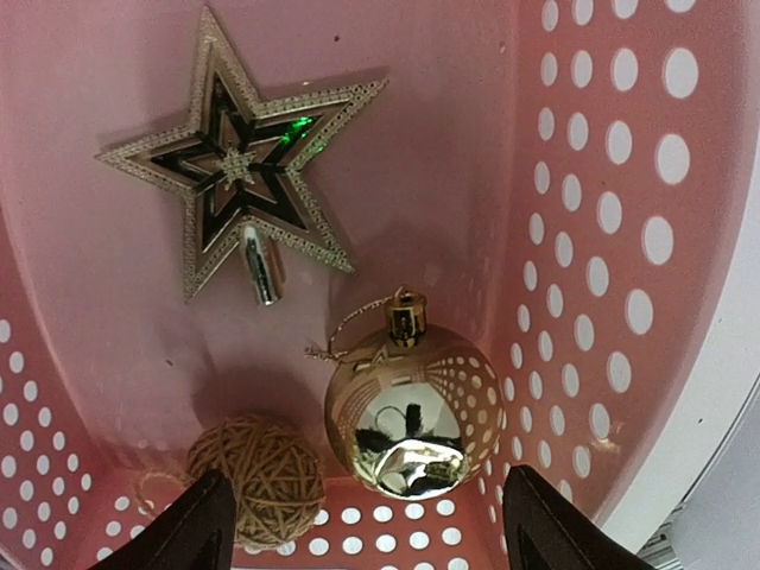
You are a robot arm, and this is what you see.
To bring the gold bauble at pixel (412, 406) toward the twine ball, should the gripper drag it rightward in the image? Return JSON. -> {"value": "no"}
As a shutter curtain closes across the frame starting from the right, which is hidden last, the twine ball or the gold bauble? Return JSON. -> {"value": "the twine ball"}
